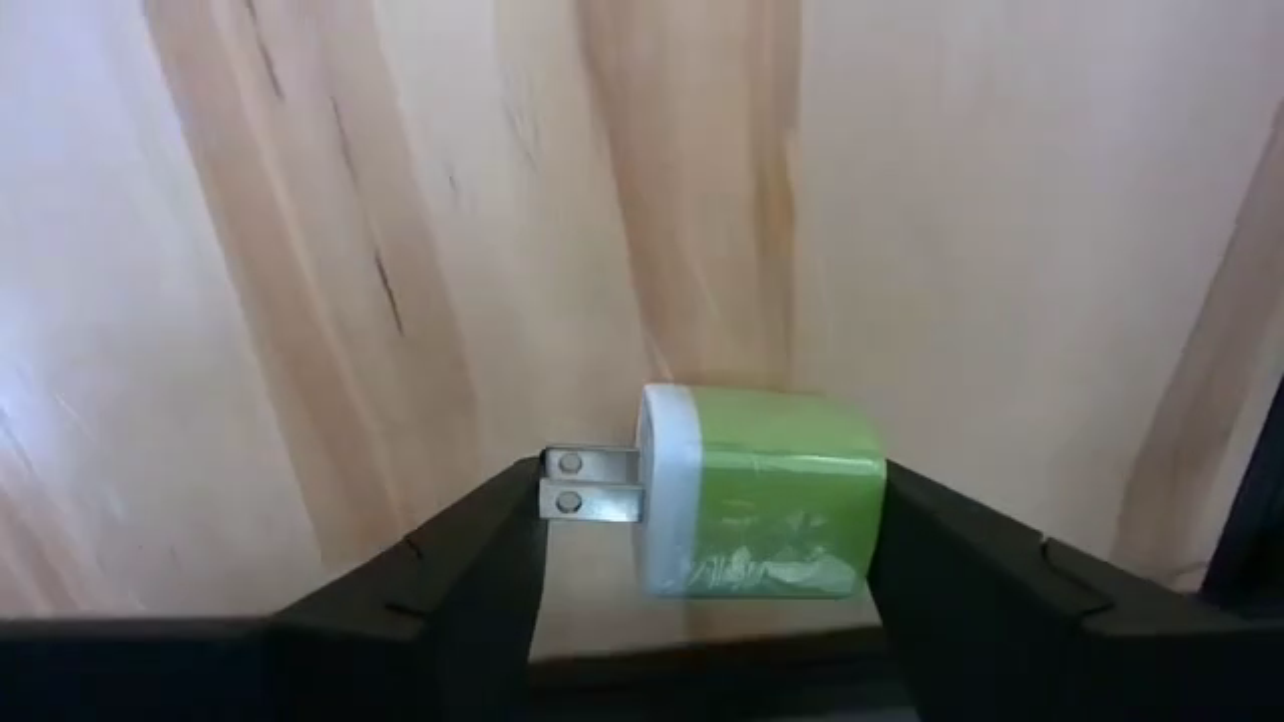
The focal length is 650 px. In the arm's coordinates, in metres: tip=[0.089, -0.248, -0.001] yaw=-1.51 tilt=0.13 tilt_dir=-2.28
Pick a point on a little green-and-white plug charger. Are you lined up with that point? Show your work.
Little green-and-white plug charger: pixel (763, 492)
Spot straight below the gripper: (707, 480)
Error right in the image ≈ 0.004 m
Error up in the image ≈ 0.012 m
Image right, in the arm's axes = (cos(yaw), sin(yaw)) = (cos(-1.51), sin(-1.51)) = (0.061, -0.998)
Image up, in the arm's axes = (-sin(yaw), cos(yaw)) = (0.998, 0.061)
Move = error right × image right + error up × image up = 0.004 × (0.061, -0.998) + 0.012 × (0.998, 0.061) = (0.012, -0.003) m
Goal = tip + move = (0.089, -0.248) + (0.012, -0.003) = (0.101, -0.251) m
Distance to move = √(0.012² + (-0.003)²) = 0.012 m
Lined up (within 0.02 m)? 0.012 < 0.02, so yes
